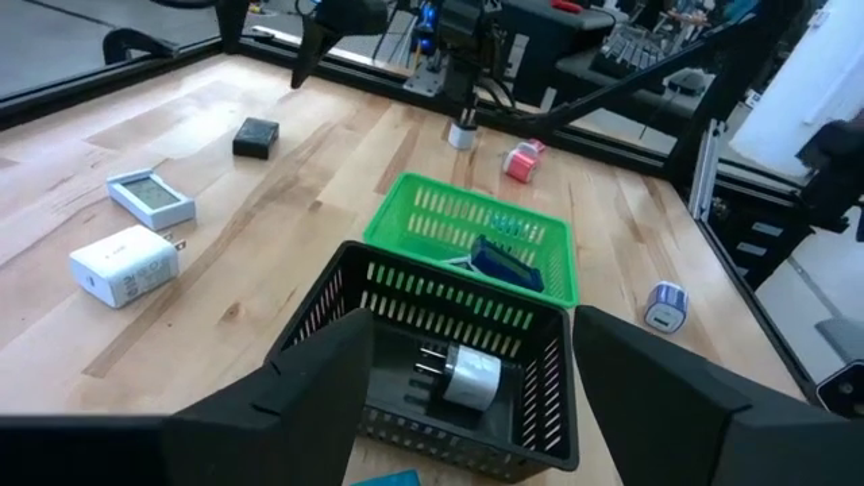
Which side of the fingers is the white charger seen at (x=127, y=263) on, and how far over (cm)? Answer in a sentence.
To line the gripper up with the white charger seen at (x=127, y=263), it needs to move 19.7 cm to the left.
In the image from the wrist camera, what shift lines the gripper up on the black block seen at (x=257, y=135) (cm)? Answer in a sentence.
For a straight-on approach to the black block seen at (x=257, y=135), shift the end effector 19.5 cm to the left and 1.1 cm up.
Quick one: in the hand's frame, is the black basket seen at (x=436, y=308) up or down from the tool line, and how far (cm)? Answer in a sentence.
The up/down offset of the black basket seen at (x=436, y=308) from the tool axis, in the gripper's own frame, is 8.3 cm down.
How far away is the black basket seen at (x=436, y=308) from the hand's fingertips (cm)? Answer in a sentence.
Measured from the fingertips, the black basket is 18.5 cm away.
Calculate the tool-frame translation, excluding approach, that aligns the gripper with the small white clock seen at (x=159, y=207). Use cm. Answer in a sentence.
The alignment correction needed for the small white clock seen at (x=159, y=207) in the tool frame is 22.2 cm to the left and 2.9 cm down.
